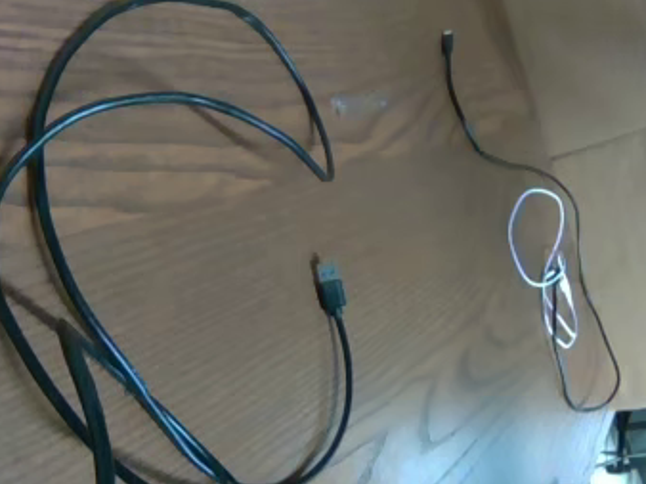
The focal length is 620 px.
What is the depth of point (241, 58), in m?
0.381
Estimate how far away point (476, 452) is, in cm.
53.9
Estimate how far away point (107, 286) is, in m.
0.276
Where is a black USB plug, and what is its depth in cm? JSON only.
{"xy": [329, 289], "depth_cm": 39.9}
